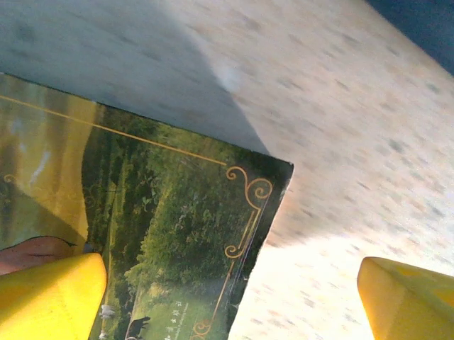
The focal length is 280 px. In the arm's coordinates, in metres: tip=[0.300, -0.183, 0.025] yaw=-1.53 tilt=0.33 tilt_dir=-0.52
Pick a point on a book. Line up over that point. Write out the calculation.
Book: pixel (175, 205)
Going straight down, the gripper lands at: (229, 267)
Gap right in the picture ≈ -0.017 m
Gap up in the picture ≈ 0.023 m
Picture right, in the arm's axes = (cos(yaw), sin(yaw)) = (cos(-1.53), sin(-1.53)) = (0.041, -0.999)
Picture up, in the arm's axes = (-sin(yaw), cos(yaw)) = (0.999, 0.041)
Move = gap right × picture right + gap up × picture up = -0.017 × (0.041, -0.999) + 0.023 × (0.999, 0.041) = (0.022, 0.018) m
New position = tip + move = (0.300, -0.183) + (0.022, 0.018) = (0.322, -0.165) m
Length of the move = √(0.022² + 0.018²) = 0.028 m
Already lined up (within 0.02 m)? 0.028 ≥ 0.02, so no
